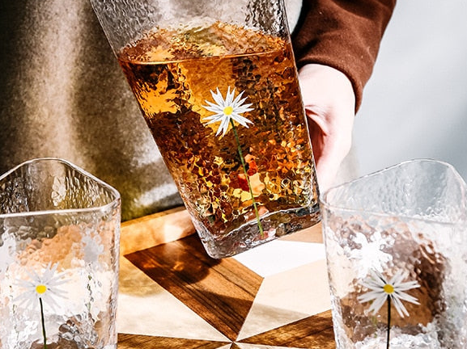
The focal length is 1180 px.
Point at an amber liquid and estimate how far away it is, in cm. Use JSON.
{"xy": [244, 151], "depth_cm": 60.6}
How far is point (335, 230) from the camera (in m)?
0.556
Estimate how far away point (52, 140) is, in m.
0.842
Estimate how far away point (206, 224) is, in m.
0.626
